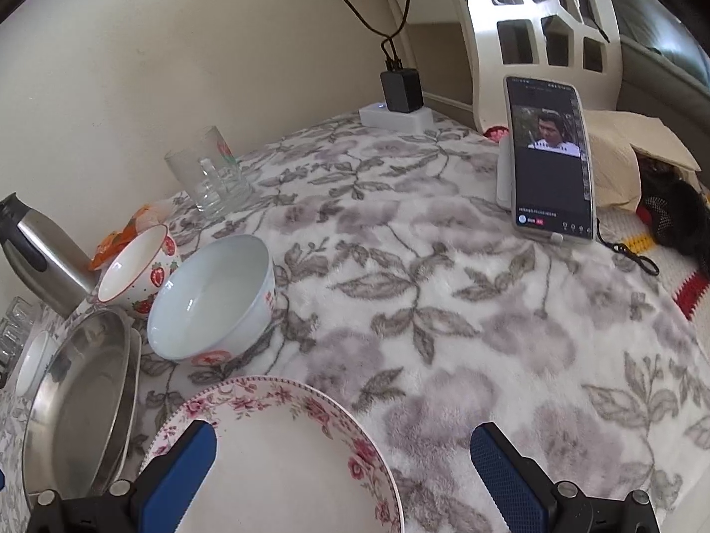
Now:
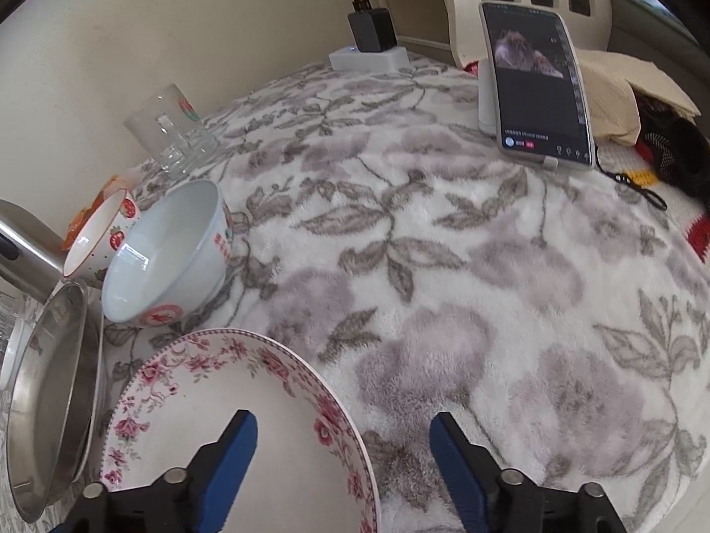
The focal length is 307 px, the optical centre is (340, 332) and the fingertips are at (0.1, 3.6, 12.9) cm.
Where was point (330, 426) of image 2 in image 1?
[363, 464]
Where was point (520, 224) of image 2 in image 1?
[526, 297]
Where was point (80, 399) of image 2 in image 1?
[119, 423]
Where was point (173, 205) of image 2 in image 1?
[219, 254]
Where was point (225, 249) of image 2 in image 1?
[272, 305]
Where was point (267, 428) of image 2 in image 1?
[304, 463]
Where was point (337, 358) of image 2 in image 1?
[368, 408]
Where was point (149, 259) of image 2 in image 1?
[193, 301]
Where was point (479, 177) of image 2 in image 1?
[494, 253]
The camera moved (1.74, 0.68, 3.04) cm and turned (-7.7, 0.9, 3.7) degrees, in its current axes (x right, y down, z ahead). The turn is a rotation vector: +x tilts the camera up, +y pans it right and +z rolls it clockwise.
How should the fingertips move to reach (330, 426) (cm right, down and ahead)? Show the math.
Match in image 1: (363, 464)
Lens distortion: small
Without the rotation = (363, 464) rotated by (7.7, -0.9, -3.7) degrees = (364, 416)
Disparity in x = 364 - 330 = 34 px
Pixels from centre = 364 - 340 = 24 px
Depth = (focal length * move right - pixels from centre * move ahead) / disparity = (307 * 1.74 - 24 * 3.04) / 34 = (534.18 - 72.96) / 34 = 461.22 / 34 = 13.6 cm
Right of the camera = (x - centre x) * depth / focal length = (330 - 340) * 13.6 / 307 = -0.4 cm
Down from the camera = (y - centre y) * depth / focal length = (426 - 332) * 13.6 / 307 = 4.2 cm
From the fingertips = (right, down, depth) - fingertips = (-0.4, 4.2, 13.6) - (0.1, 3.6, 12.9) = (-0.5, 0.6, 0.7) cm
Would the fingertips close on that exact spot? yes
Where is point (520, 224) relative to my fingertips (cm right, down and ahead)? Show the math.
Match in image 1: (526, 297)
Lens distortion: too large to triangulate
Depth ≈ 15.0 cm
Right of the camera ≈ 10.6 cm
Down from the camera ≈ -6.4 cm
From the fingertips = (right, down, depth) - fingertips = (10.6, -6.4, 15.0) - (0.1, 3.6, 12.9) = (10.5, -10.0, 2.1) cm
Would the fingertips close on that exact spot? no
